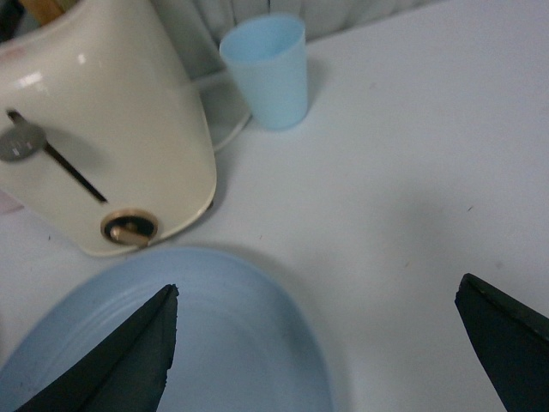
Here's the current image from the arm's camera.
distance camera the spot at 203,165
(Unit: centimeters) 26.0 centimetres.
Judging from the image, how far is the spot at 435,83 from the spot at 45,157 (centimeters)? 32.5 centimetres.
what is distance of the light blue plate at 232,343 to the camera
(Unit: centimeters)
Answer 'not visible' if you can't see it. 21.7 centimetres.
